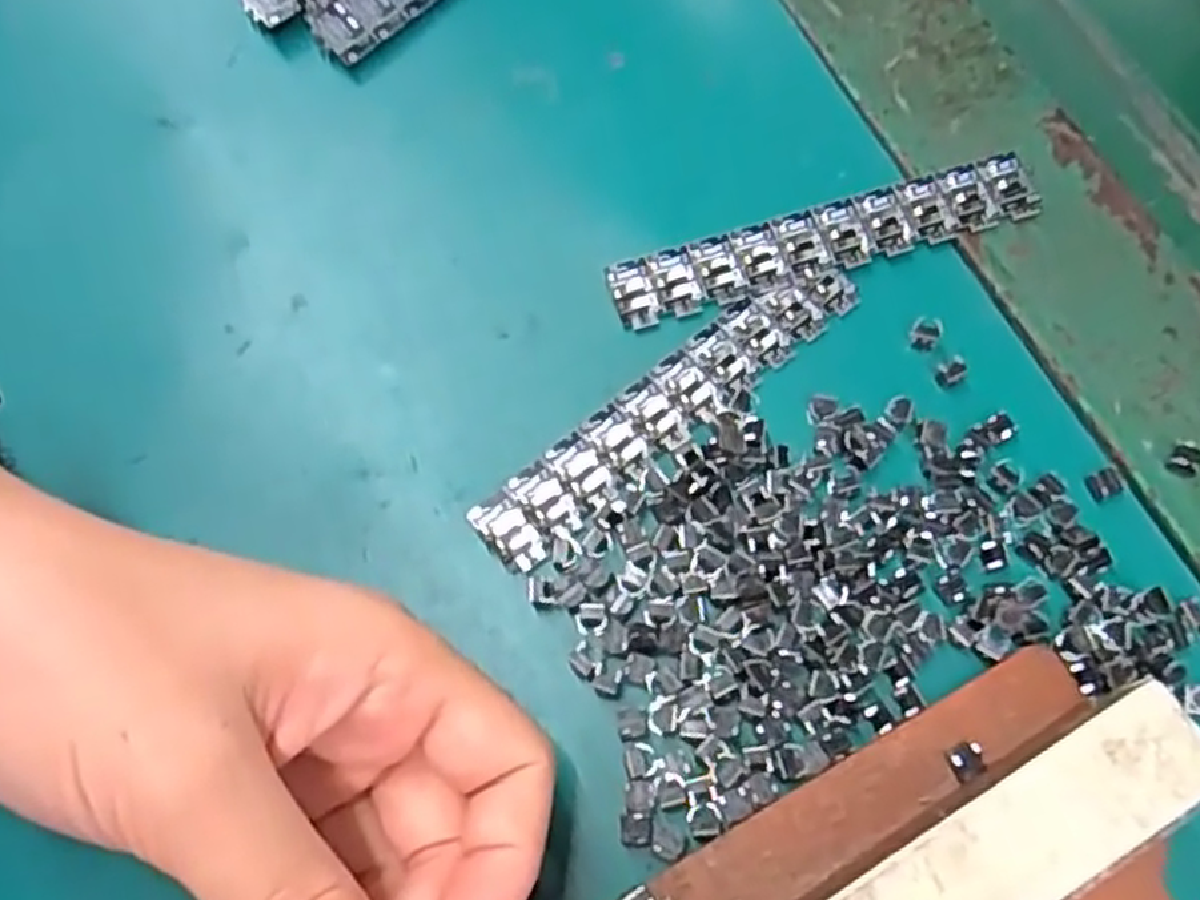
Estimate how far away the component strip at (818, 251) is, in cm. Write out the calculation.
Opposite edges: (614, 300), (1028, 179)
Actual size: about 10.8 cm
Size in pixels = sqrt((1028 - 614)^2 + (300 - 179)^2) = 431 px
Focal length: about 1020 px
Distance from the camera = focal length * actual size / size in pixels = 1020 * 10.8 / 431 = 25.6 cm
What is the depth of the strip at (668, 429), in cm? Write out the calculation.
Opposite edges: (491, 551), (844, 274)
Actual size: about 10.6 cm
Size in pixels = sqrt((844 - 491)^2 + (551 - 274)^2) = 449 px
Distance from the camera = focal length * actual size / size in pixels = 1020 * 10.6 / 449 = 24.1 cm
